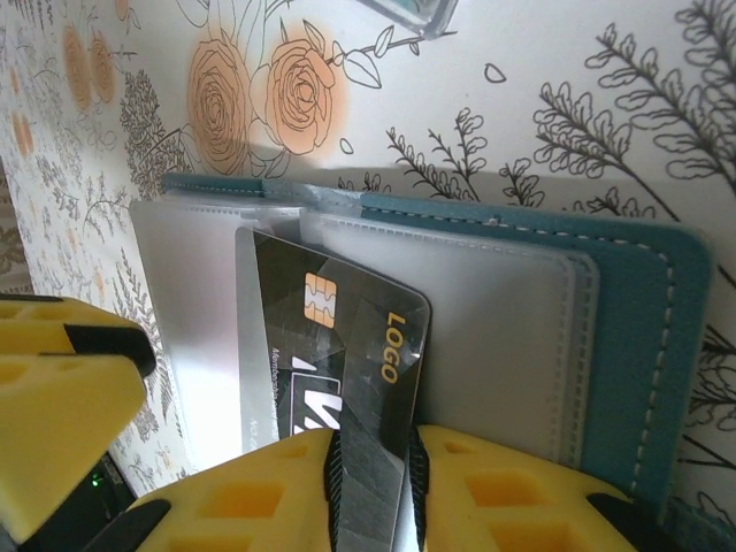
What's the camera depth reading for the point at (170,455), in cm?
26.4cm.
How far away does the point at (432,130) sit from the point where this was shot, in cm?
8.2cm.
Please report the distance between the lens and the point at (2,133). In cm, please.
43.6cm.
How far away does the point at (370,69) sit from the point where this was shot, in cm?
8.9cm.
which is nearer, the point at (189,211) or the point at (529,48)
The point at (529,48).
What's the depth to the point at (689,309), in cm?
5.8cm.
